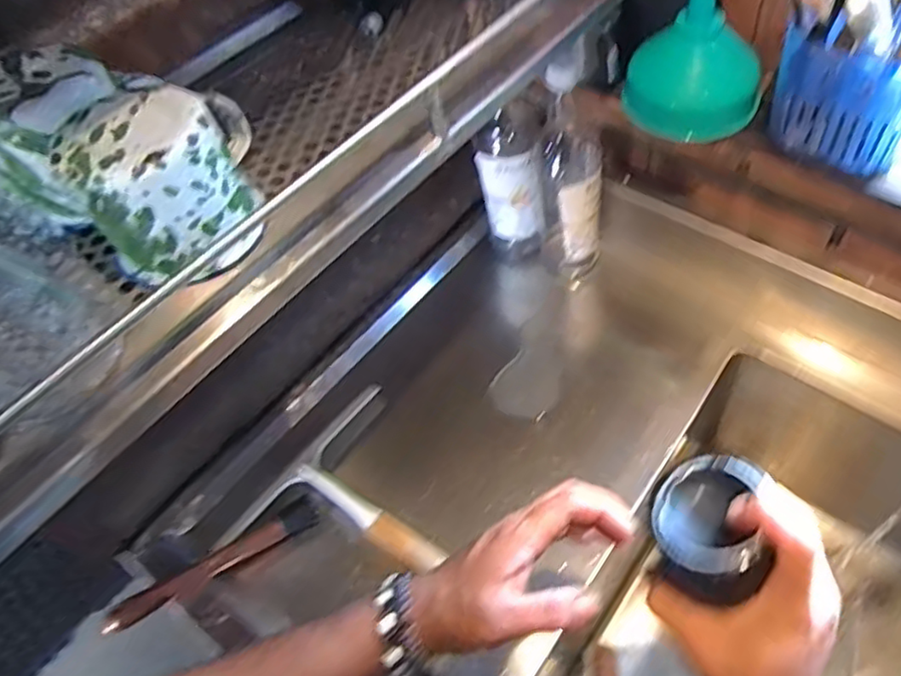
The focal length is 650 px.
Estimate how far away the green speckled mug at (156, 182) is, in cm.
37.4
